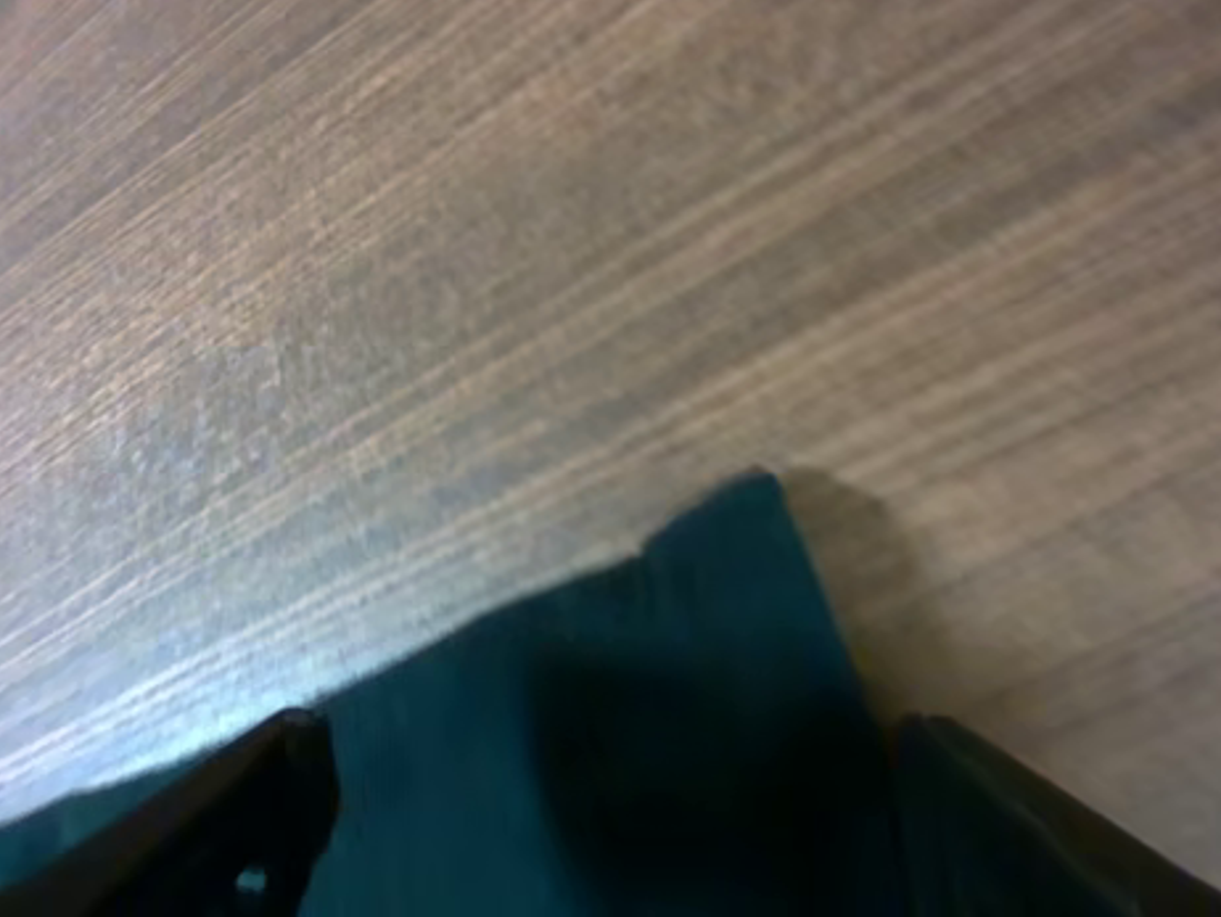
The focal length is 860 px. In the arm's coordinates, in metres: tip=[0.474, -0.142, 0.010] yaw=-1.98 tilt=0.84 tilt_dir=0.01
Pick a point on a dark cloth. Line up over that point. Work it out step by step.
Dark cloth: pixel (614, 759)
Where the gripper would land: (676, 749)
Offset right in the picture ≈ -0.009 m
Offset up in the picture ≈ -0.001 m
Picture right, in the arm's axes = (cos(yaw), sin(yaw)) = (cos(-1.98), sin(-1.98)) = (-0.398, -0.917)
Picture up, in the arm's axes = (-sin(yaw), cos(yaw)) = (0.917, -0.398)
Move = offset right × picture right + offset up × picture up = -0.009 × (-0.398, -0.917) + (-0.001) × (0.917, -0.398) = (0.003, 0.009) m
New position = tip + move = (0.474, -0.142) + (0.003, 0.009) = (0.477, -0.133) m
Length of the move = √(0.003² + 0.009²) = 0.009 m
Lined up before the move (within 0.02 m)? 0.009 < 0.02, so yes
